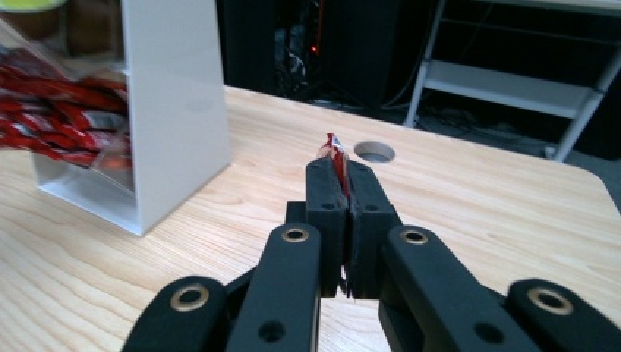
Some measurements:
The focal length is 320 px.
> distance from camera to the white two-tier display box located at (172, 109) in centimeters? Tell me briefly.
25 centimetres.
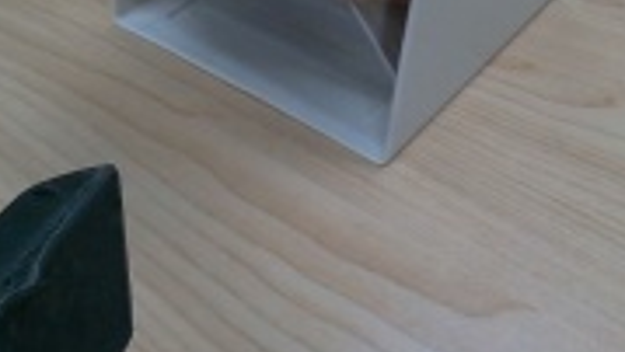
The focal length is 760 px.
> distance from camera to point (148, 1) in centimeters? Tell me briefly.
31 centimetres.
